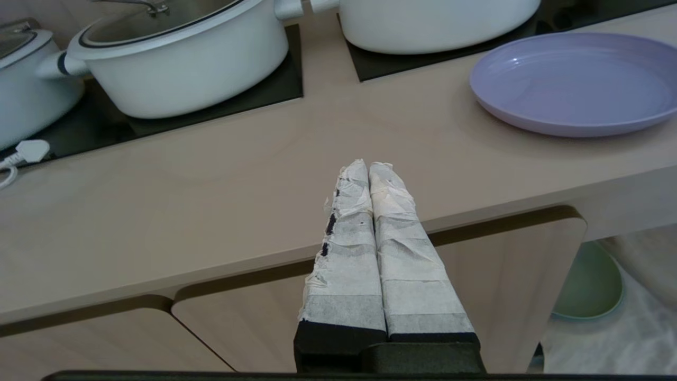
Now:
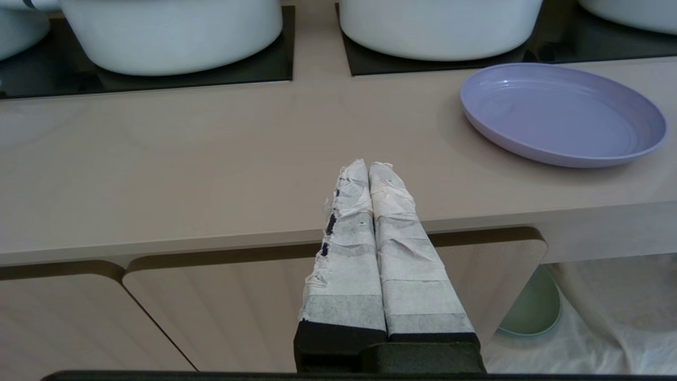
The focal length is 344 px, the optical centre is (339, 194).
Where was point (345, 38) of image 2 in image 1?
[349, 46]
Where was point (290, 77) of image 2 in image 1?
[301, 94]
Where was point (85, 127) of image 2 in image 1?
[123, 174]
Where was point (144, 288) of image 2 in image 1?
[191, 315]
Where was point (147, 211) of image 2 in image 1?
[184, 243]
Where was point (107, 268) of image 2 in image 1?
[156, 301]
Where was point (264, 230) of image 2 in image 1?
[292, 246]
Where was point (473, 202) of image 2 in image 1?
[497, 189]
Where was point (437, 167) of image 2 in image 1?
[455, 159]
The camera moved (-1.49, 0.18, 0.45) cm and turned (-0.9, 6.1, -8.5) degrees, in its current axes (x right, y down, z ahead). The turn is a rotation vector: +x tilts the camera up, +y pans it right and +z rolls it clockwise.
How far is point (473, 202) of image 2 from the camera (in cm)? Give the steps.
In image 1: (497, 189)
Lens distortion: small
With the camera's turn undone = (497, 189) rotated by (0.9, -6.1, 8.5) degrees = (454, 204)
Parallax in x = 454 − 473 = -19 px
Pixels from centre = 454 − 339 = 115 px
Depth = (focal length × move right − pixels from centre × move ahead) / parallax = (344 × (-1.49) − 115 × 0.45) / (-19) = (-512.56 − 51.75) / (-19) = -564.31 / (-19) = 29.7 cm
